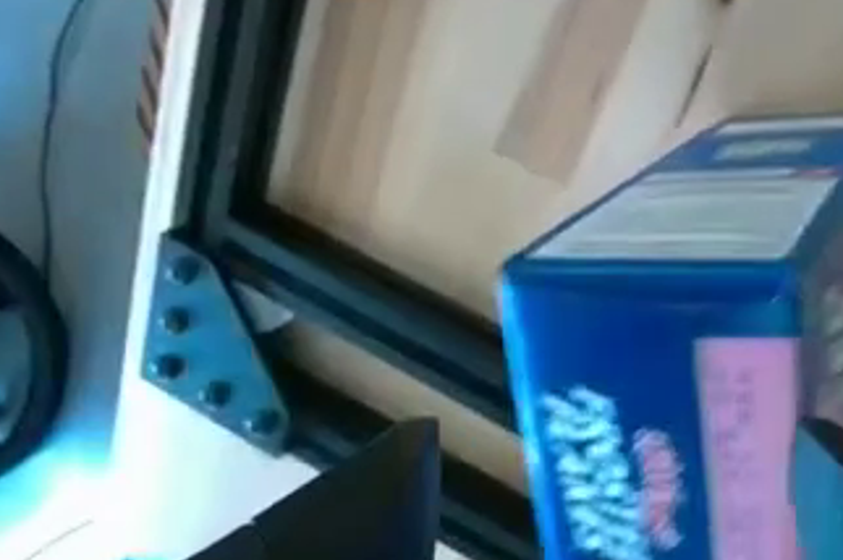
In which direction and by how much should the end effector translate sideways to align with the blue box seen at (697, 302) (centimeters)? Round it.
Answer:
right by 1 cm
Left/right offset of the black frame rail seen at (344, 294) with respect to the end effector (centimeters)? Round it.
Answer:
left by 7 cm
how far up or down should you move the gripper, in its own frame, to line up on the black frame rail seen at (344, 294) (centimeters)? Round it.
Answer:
down by 3 cm
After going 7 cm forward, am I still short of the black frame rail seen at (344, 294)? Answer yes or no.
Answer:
yes
